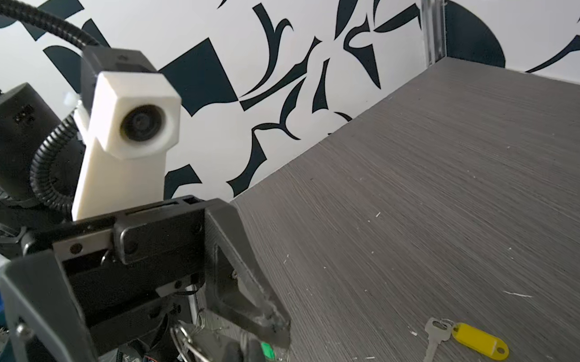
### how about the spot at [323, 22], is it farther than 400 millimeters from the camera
Yes

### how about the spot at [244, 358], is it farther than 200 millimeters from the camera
No

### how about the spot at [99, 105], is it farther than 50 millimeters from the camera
Yes

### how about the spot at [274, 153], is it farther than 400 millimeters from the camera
Yes

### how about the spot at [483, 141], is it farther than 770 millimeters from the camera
No

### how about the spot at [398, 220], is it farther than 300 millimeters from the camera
Yes

